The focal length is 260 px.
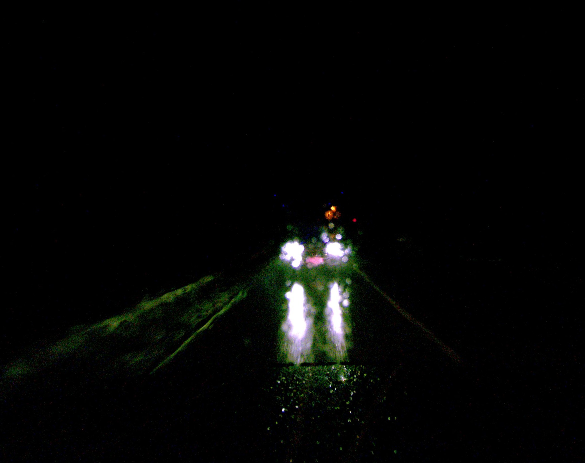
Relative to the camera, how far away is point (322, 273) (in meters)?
9.27

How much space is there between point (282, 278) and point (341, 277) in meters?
2.06

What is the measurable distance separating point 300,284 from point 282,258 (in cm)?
621

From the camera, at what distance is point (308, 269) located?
9.34 metres

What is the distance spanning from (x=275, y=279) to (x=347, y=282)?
2.55 m

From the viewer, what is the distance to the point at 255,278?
904 centimetres

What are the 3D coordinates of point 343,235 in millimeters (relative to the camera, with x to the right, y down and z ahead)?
(9949, 685, 50586)

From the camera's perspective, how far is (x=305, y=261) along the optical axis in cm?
934

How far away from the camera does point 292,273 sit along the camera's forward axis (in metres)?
10.1

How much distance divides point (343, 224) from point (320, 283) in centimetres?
6012

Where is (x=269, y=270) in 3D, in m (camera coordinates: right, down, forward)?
(-0.92, 1.56, 10.62)

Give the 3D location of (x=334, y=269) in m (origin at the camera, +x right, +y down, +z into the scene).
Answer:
(1.71, 1.53, 10.39)

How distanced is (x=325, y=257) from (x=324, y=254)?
126mm

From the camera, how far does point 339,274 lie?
9720 mm

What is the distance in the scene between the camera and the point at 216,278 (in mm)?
8818

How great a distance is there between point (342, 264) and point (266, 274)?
3.78m

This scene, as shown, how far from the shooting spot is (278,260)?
13.4m

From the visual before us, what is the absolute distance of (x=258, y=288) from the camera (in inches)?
307
